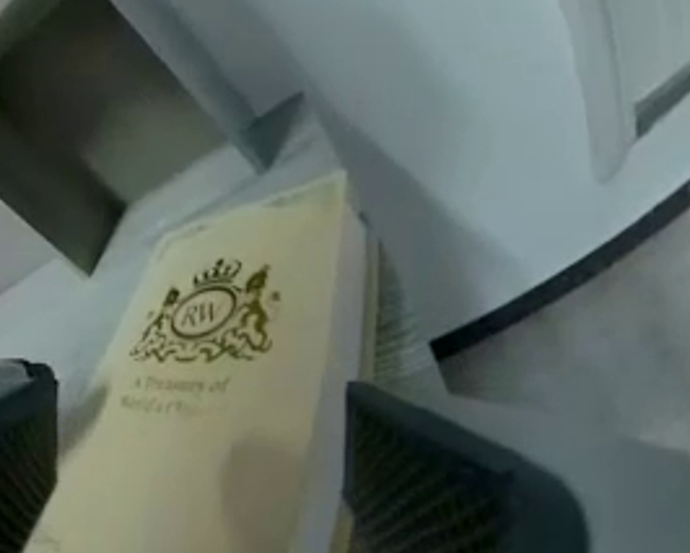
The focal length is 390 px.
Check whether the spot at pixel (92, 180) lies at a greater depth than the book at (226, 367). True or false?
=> true
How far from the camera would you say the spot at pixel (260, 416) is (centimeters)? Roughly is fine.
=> about 16cm
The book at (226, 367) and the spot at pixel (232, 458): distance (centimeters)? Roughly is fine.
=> about 4cm
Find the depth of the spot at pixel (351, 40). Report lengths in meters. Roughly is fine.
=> about 0.40m
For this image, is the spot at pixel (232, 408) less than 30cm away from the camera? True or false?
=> true
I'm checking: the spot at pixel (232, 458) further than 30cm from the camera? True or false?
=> false
